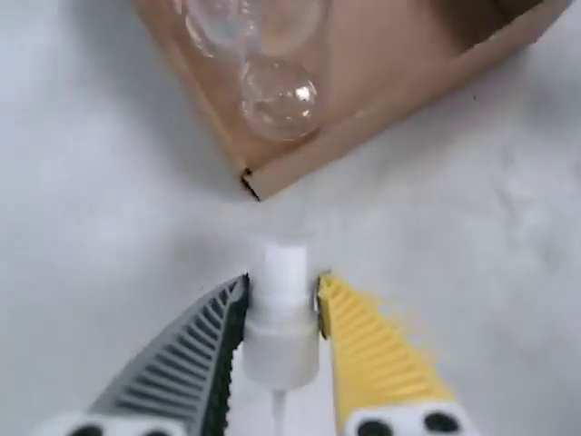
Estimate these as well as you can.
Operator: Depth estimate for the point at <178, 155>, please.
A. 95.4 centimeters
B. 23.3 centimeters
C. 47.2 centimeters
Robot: B.
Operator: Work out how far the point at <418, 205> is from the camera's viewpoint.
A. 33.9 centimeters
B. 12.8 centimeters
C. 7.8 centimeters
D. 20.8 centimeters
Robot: D.
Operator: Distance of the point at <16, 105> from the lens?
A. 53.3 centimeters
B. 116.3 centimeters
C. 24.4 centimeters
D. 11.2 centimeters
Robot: C.
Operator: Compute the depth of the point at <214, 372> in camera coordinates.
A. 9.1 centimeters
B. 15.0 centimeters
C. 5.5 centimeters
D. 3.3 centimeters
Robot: A.
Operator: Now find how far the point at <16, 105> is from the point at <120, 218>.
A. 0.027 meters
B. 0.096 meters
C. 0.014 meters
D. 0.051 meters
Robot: B.
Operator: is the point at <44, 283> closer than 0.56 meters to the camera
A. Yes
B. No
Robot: A.
